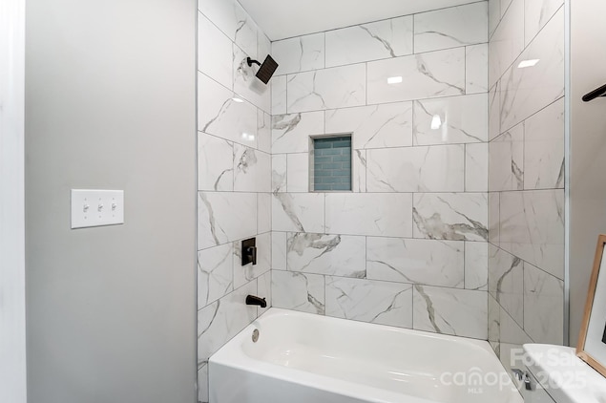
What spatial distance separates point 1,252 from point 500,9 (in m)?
2.41

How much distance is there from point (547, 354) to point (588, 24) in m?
1.00

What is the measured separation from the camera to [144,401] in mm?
1151

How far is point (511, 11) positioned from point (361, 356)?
7.45 ft

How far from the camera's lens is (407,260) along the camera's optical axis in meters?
1.89

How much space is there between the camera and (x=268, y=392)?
138cm

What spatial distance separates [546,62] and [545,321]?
99cm

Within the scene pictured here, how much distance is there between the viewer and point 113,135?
1.01m

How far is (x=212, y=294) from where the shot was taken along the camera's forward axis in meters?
1.54

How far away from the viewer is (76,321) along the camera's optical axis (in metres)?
0.90

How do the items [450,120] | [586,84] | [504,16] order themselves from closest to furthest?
[586,84] < [504,16] < [450,120]

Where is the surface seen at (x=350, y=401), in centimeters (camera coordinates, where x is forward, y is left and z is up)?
(122, -22, -91)

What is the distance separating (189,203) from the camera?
4.53 feet

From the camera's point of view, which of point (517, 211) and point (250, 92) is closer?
point (517, 211)

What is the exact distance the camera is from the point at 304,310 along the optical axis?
215 centimetres

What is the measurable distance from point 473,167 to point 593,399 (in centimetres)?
141

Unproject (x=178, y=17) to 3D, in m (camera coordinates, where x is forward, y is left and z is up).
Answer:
(1.30, 0.60, 0.89)

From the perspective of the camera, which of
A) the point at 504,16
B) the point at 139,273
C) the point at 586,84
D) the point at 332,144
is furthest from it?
the point at 332,144

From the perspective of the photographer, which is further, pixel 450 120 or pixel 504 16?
pixel 450 120

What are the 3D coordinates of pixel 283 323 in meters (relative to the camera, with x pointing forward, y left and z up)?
(2.11, 0.15, -0.96)

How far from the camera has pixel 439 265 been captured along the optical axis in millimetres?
1822

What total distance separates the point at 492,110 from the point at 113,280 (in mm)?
2153

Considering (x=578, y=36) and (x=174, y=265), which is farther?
(x=174, y=265)
